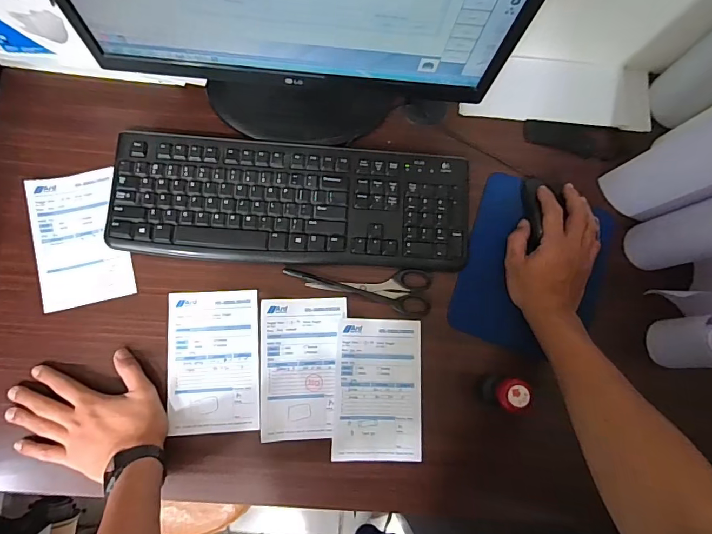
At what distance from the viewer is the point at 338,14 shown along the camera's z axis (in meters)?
0.395

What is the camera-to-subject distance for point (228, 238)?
516 millimetres

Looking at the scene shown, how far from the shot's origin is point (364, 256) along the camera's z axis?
20.81 inches

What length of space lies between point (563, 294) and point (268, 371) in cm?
35.3

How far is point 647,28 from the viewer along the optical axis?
1.841 feet

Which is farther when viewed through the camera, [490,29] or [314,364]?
[314,364]

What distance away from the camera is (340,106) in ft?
1.893

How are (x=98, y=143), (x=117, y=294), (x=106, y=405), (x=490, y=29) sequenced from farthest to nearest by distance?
(x=98, y=143) > (x=117, y=294) > (x=106, y=405) > (x=490, y=29)

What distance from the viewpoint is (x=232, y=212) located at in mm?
519

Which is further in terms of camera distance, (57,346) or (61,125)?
(61,125)

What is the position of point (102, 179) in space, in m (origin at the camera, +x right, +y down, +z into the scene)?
(-0.320, -0.111, 0.529)

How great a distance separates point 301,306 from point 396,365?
0.136 meters

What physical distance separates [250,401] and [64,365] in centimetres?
21.5

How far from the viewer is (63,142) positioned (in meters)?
0.543

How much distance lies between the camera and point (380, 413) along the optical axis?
1.685 ft

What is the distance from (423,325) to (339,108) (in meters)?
0.307

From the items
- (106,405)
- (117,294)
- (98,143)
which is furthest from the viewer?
(98,143)

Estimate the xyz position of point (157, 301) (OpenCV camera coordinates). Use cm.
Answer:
(-24.0, 4.2, 50.8)

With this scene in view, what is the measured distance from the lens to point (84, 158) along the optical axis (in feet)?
1.799

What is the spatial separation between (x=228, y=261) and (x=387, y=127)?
0.275m

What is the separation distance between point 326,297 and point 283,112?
0.253 metres

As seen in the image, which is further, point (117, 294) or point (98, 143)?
point (98, 143)

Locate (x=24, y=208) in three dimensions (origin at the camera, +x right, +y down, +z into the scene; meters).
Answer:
(-0.401, -0.070, 0.502)
